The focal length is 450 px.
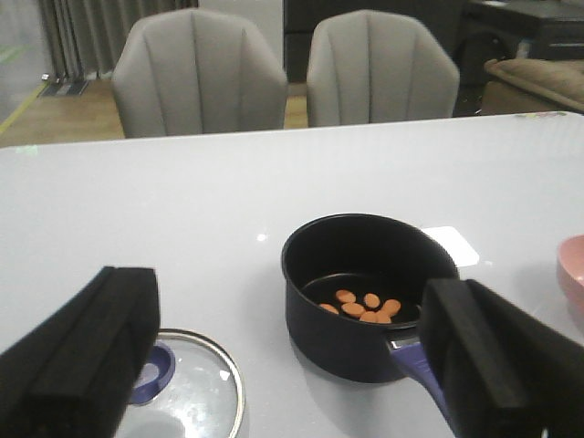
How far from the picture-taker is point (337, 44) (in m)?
1.342

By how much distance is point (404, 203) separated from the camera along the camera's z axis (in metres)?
0.700

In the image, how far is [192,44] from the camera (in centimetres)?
131.1

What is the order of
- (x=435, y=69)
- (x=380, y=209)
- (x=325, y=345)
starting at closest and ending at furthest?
1. (x=325, y=345)
2. (x=380, y=209)
3. (x=435, y=69)

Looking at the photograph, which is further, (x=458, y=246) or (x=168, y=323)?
(x=458, y=246)

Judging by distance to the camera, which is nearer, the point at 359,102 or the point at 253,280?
the point at 253,280

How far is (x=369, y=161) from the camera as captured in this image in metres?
0.829

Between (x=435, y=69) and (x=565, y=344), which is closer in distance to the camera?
(x=565, y=344)

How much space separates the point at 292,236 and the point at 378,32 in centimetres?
110.4

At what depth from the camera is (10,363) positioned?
7.3 cm

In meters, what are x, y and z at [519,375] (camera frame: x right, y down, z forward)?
(0.039, 0.030, 0.077)

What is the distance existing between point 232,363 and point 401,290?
0.662 feet

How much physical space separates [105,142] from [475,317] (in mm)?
877

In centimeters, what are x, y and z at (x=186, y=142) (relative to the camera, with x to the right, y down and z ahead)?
(-20.8, -10.9, 87.7)

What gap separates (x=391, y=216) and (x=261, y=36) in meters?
0.858

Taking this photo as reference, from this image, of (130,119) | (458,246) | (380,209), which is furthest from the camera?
(130,119)

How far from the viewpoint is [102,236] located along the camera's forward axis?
1.995 ft

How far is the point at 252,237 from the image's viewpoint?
61.2cm

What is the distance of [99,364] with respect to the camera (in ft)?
0.248

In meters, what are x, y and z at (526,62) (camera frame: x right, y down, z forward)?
(0.891, -0.520, 1.725)

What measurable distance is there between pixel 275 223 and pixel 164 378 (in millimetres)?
318

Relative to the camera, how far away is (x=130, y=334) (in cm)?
8.9

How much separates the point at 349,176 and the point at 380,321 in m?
0.347
